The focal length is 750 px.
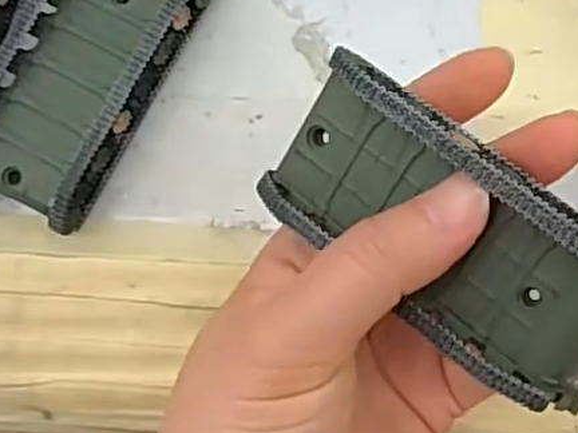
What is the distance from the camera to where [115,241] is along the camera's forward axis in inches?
10.17

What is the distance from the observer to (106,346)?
0.817ft

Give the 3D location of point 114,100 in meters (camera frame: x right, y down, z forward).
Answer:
(-0.051, -0.035, 0.245)

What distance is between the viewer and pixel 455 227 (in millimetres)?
162

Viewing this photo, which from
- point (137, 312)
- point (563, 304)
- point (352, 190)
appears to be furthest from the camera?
point (137, 312)

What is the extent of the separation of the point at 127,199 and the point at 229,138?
38 mm

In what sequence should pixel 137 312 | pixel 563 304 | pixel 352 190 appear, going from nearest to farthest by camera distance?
1. pixel 563 304
2. pixel 352 190
3. pixel 137 312

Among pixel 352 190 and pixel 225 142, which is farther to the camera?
pixel 225 142

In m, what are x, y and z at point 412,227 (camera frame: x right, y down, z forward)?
(0.027, 0.003, 0.163)

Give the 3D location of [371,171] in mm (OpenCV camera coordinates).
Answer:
(21, -11, 184)

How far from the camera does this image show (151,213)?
0.851ft

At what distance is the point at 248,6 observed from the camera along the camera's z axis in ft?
0.851

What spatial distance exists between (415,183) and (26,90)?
140mm

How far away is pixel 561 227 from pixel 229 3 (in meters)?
0.150

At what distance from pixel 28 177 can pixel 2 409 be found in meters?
0.073

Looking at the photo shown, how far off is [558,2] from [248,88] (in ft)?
0.353

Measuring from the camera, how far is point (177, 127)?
0.260m

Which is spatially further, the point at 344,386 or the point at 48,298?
the point at 48,298

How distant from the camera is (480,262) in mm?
172

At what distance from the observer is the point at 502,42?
0.242m

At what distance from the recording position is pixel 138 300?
24.8 centimetres

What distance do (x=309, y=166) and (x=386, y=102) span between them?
30 millimetres
